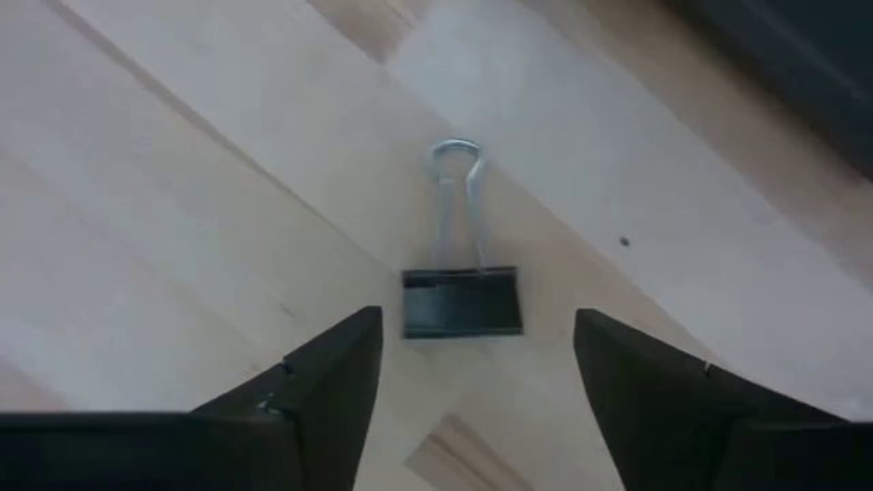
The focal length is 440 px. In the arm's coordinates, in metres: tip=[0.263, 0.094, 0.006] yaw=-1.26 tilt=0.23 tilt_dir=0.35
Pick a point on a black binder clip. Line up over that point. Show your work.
Black binder clip: pixel (459, 300)
Going straight down, the gripper lands at: (477, 308)
Offset right in the image ≈ -0.005 m
Offset up in the image ≈ 0.002 m
Image right, in the arm's axes = (cos(yaw), sin(yaw)) = (cos(-1.26), sin(-1.26)) = (0.306, -0.952)
Image up, in the arm's axes = (-sin(yaw), cos(yaw)) = (0.952, 0.306)
Move = offset right × image right + offset up × image up = -0.005 × (0.306, -0.952) + 0.002 × (0.952, 0.306) = (0.000, 0.005) m
Goal = tip + move = (0.263, 0.094) + (0.000, 0.005) = (0.263, 0.099) m
Distance to move = √(0.000² + 0.005²) = 0.005 m
Lined up before the move (within 0.02 m)? 0.005 < 0.02, so yes
